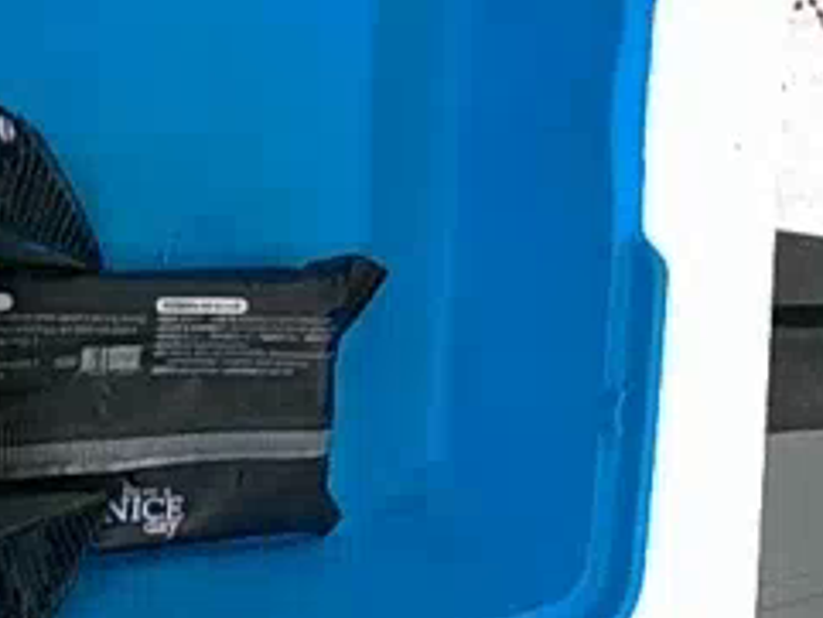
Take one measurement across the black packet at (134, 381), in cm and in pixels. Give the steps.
Actual size ≈ 6.9 cm
Opposite edges: (133, 548), (135, 275)
Size in the image = √((135 - 133)² + (548 - 275)²) = 273 px
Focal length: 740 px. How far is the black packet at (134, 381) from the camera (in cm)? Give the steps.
Depth = focal length × actual size / size in the image = 740 × 6.9 / 273 = 18.7 cm
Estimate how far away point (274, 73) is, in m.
0.230
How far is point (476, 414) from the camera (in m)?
0.248
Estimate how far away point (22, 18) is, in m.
0.193
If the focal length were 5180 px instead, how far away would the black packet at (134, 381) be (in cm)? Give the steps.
Depth = focal length × actual size / size in the image = 5180 × 6.9 / 273 = 130.9 cm
